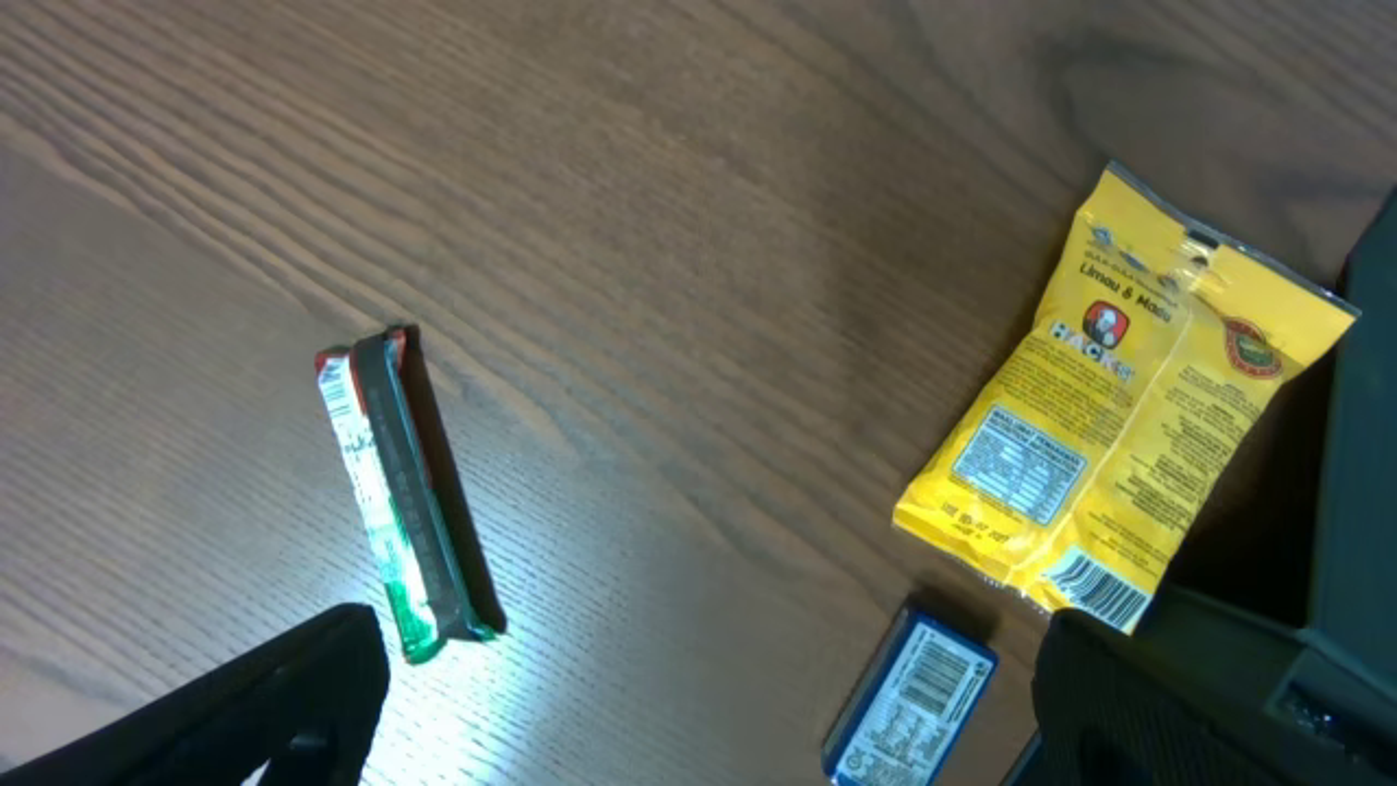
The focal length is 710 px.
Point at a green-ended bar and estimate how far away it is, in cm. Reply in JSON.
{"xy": [411, 492], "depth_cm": 28.6}
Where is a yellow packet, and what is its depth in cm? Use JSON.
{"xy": [1114, 405], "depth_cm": 27.5}
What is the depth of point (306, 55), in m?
0.306
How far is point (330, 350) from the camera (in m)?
0.302
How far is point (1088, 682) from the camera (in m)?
0.082
